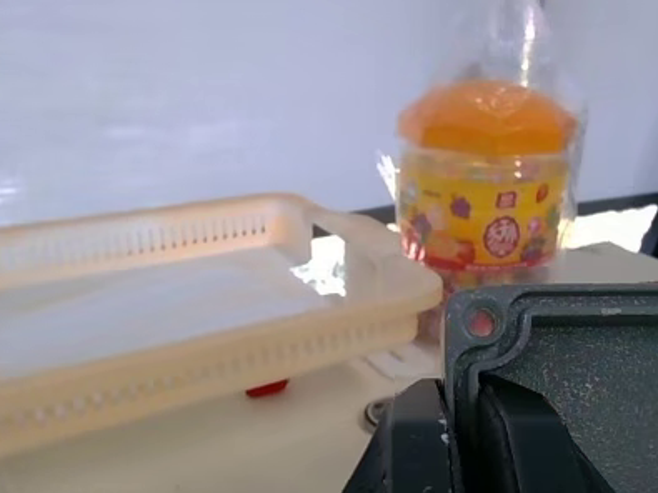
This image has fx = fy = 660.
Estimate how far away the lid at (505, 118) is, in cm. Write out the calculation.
Actual size ≈ 14.7 cm
Edge pixels: (400, 118), (573, 118)
Size in pixels = 573 − 400 = 173 px
Depth = focal length × actual size / size in pixels = 660 × 14.7 / 173 = 56.1 cm
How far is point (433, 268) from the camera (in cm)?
54.9
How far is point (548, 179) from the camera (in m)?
0.535
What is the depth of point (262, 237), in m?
0.602
